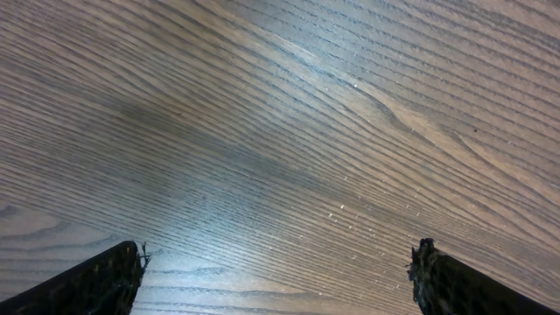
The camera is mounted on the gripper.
**Question:** Would the spot at column 506, row 47 be farther from the viewpoint than the spot at column 125, row 74? Yes or no?
**Answer:** yes

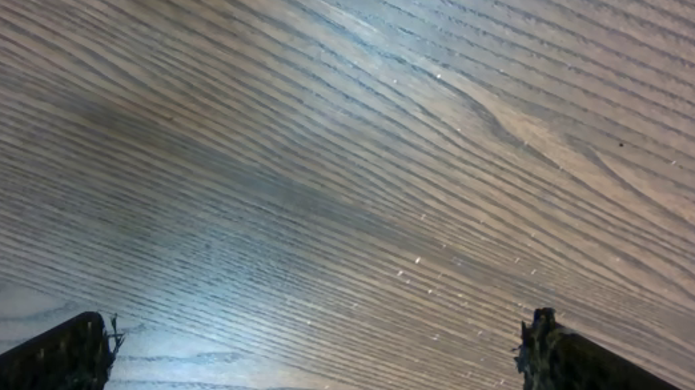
**Question:** Would the spot at column 510, row 96 be farther from the viewpoint than the spot at column 582, row 317? Yes or no?
**Answer:** no

